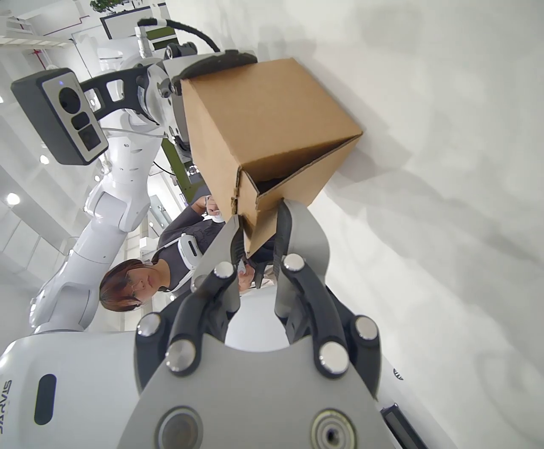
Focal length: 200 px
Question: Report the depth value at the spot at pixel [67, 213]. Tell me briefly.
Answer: Around 501.4 cm.

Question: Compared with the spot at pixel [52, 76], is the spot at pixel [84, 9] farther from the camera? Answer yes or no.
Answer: yes

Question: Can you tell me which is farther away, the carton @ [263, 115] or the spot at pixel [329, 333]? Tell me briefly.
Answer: Probably the carton @ [263, 115].

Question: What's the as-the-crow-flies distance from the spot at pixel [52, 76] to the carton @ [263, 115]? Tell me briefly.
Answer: Roughly 14.6 cm in a straight line.

